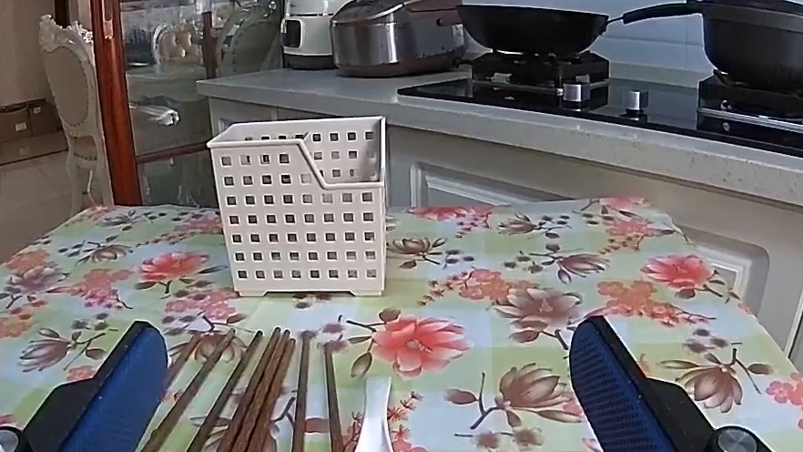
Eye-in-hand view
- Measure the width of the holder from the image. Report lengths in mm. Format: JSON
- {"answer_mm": 145}
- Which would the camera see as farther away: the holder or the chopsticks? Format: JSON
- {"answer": "holder"}
